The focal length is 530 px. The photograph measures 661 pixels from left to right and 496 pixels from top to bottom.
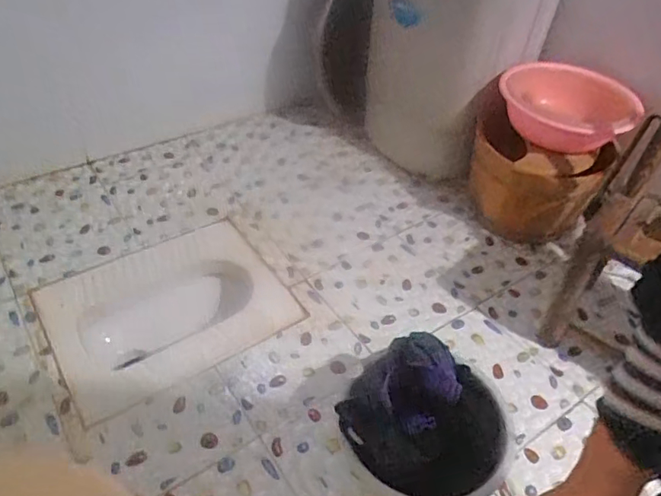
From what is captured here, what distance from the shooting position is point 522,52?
60.18 inches

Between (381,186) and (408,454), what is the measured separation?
96.1 centimetres

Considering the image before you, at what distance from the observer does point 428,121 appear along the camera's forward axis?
153.3 centimetres

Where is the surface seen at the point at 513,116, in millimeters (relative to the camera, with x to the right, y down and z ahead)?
(486, -350, 1405)

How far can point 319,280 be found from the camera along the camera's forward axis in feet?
4.499

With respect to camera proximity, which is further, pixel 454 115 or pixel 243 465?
pixel 454 115

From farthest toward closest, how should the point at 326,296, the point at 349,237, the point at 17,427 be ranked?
the point at 349,237 → the point at 326,296 → the point at 17,427

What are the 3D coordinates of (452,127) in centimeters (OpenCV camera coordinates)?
(36.2, -35.7, 156.9)

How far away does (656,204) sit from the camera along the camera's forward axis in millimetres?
1050

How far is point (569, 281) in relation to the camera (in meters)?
1.175

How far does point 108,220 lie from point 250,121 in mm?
584

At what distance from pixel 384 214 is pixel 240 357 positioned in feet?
2.074

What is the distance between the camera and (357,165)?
1759mm

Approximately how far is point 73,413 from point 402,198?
1.064 m

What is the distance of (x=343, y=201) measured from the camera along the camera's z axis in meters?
1.590

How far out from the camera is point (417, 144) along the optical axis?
5.488ft

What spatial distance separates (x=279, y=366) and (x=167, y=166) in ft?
2.714

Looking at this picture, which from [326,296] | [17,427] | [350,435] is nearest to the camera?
[350,435]

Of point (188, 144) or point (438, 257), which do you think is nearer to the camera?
point (438, 257)

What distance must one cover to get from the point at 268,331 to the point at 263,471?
34.3 cm

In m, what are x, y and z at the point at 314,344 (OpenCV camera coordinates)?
(-0.036, 0.224, 1.222)

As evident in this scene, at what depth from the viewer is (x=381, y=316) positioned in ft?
4.243
